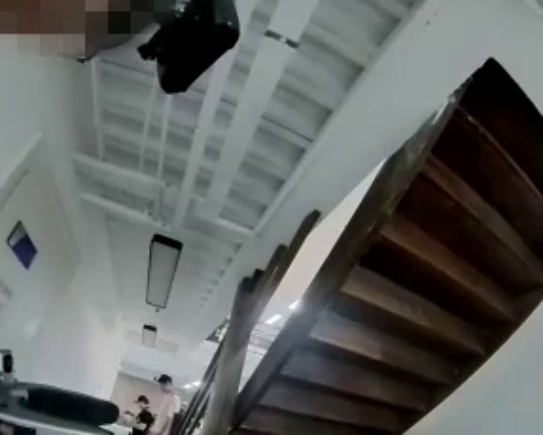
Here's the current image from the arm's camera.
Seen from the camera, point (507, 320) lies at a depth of 1.31 m.
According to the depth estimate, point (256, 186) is 1.72 m from the camera.
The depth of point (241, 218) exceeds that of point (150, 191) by 0.42 m.
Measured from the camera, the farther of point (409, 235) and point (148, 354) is point (148, 354).
